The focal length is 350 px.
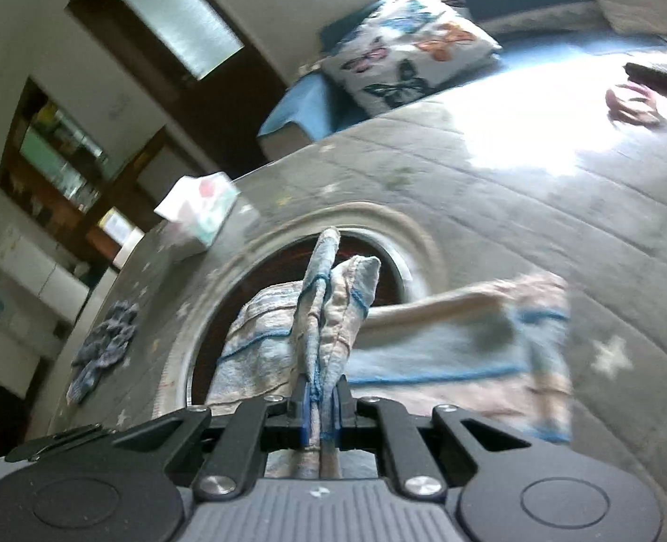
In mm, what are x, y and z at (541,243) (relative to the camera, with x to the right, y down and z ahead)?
(143, -21, 209)

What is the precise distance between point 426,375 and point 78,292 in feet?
15.123

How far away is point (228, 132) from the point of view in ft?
7.948

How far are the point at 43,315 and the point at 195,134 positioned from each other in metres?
3.137

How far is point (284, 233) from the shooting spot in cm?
39.9

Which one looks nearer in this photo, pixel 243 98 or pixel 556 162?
pixel 556 162

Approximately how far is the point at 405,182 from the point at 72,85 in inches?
120.63

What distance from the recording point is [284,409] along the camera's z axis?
0.313 ft

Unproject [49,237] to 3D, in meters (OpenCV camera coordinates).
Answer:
(-3.807, -0.544, 3.525)

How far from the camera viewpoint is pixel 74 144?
2.640m

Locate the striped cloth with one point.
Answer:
[325,302]

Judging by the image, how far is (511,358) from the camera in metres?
0.173

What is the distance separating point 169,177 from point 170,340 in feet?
8.761

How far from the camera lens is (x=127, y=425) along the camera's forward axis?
33.4 cm

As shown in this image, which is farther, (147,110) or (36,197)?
(36,197)

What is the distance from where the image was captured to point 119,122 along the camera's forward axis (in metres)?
2.239

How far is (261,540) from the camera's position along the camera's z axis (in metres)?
0.039

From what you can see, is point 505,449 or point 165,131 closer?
point 505,449
